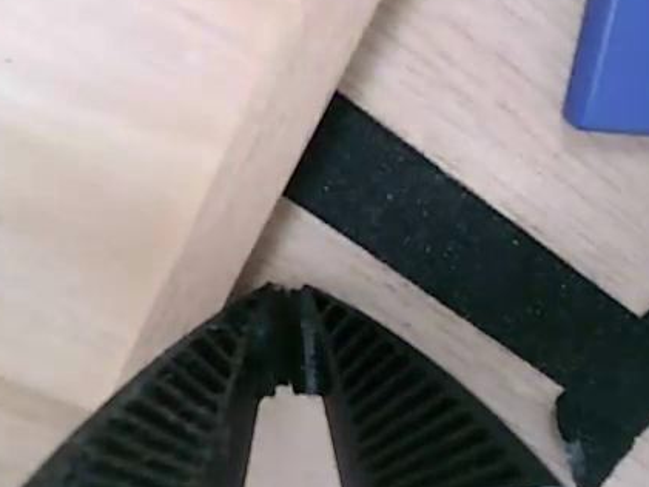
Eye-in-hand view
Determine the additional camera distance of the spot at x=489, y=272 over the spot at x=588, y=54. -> 2.1cm
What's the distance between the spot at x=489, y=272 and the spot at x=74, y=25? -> 7.6cm
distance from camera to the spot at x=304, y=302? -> 11.3cm
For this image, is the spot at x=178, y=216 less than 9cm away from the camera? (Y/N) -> N
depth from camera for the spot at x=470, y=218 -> 11.5cm
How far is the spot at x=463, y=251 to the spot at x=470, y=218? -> 0.6cm
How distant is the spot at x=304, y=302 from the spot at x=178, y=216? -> 2.5cm
